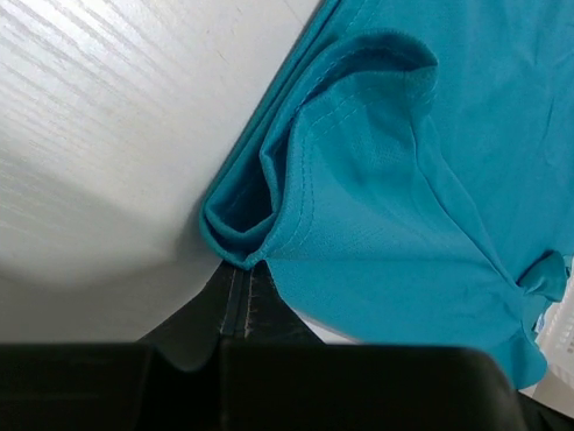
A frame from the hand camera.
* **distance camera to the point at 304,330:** 9 cm.
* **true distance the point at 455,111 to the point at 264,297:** 19 cm.
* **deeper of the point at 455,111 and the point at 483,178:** The point at 483,178.
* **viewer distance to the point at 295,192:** 15 cm.
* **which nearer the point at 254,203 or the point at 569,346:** The point at 254,203.
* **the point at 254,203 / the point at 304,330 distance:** 7 cm.
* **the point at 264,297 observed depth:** 11 cm.
